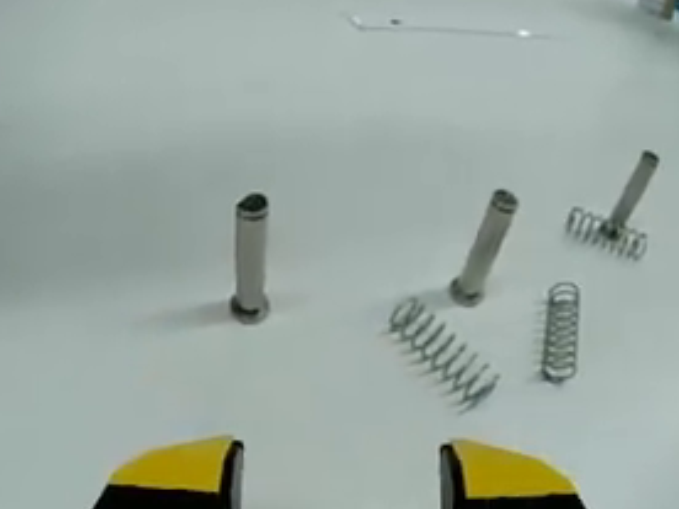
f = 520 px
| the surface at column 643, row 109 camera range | 45.2 cm |
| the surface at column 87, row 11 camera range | 45.4 cm |
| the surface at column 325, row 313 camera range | 22.4 cm |
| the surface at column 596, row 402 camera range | 20.3 cm |
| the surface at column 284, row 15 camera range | 48.4 cm |
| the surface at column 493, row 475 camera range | 8.8 cm |
